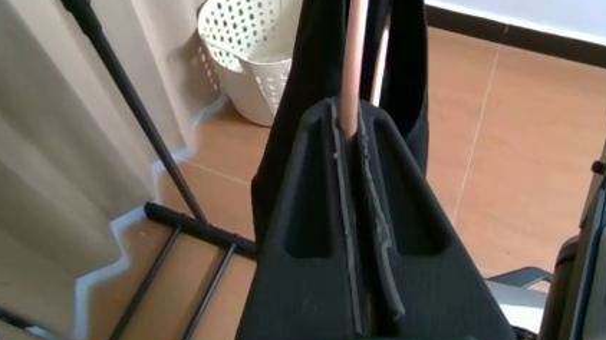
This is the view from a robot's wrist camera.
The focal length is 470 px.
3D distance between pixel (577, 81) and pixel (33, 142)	153 cm.
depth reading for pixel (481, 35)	156 cm.
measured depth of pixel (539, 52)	152 cm.
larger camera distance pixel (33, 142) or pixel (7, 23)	Pixel (33, 142).
